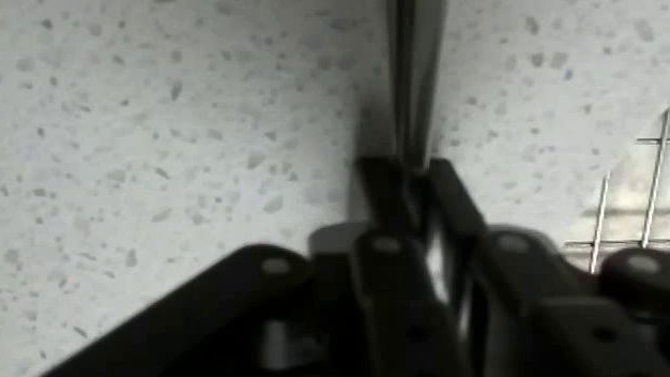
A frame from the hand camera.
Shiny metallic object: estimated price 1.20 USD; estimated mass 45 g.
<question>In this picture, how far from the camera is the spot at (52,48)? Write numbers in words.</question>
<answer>fifteen centimetres</answer>
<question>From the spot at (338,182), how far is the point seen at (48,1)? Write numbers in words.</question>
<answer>seven centimetres</answer>
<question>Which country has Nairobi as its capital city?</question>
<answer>Nairobi is the capital city of Kenya.</answer>
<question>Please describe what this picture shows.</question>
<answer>The picture shows dark gripper fingers at the bottom edge, with a shiny, slender metallic object at their tips, above a pale speckled surface, and part of a metal wire grid at the right.</answer>
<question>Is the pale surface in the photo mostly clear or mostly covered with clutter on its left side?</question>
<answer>The left side of the pale surface is mostly clear.</answer>
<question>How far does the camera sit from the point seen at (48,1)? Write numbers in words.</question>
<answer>fifteen centimetres</answer>
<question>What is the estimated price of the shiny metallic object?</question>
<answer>The estimated price of the shiny metallic object is 1.20 USD.</answer>
